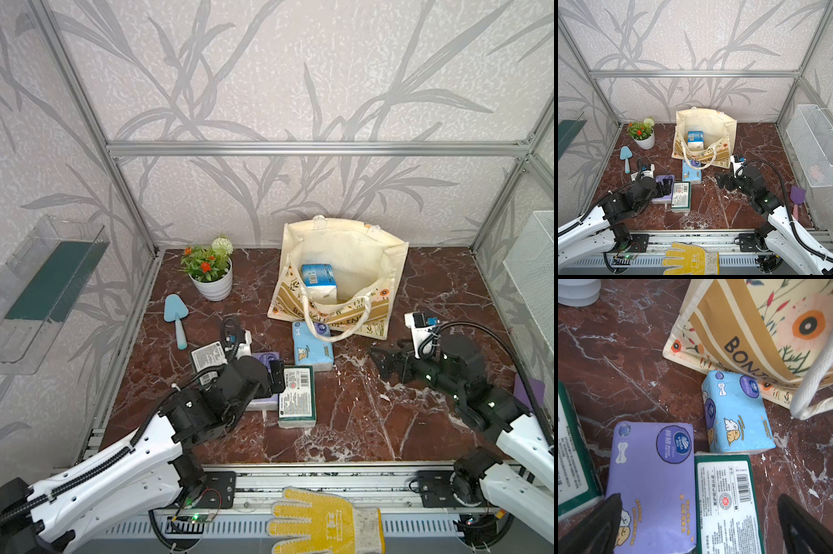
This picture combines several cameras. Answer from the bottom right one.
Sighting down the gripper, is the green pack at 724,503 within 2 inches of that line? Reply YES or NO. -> NO
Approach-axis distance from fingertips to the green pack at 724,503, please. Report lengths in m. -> 0.062 metres
